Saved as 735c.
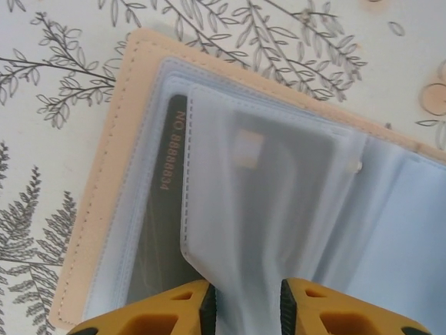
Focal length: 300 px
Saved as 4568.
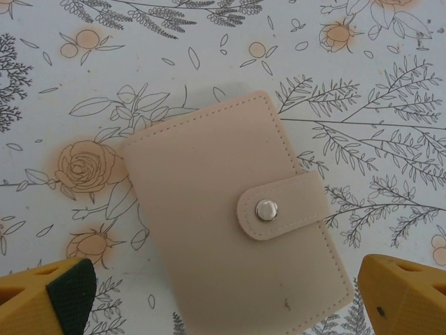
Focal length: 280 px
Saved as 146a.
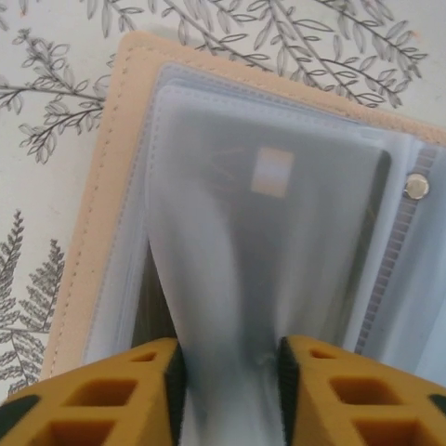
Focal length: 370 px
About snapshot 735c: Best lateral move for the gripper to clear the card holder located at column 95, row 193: right.
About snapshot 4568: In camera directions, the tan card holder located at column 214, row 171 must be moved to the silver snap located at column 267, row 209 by 2.2 centimeters right, 1.6 centimeters down and 0.5 centimeters back.
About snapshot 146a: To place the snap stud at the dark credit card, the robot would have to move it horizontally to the left in the image.
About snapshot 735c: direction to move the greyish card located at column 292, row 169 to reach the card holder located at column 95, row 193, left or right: left
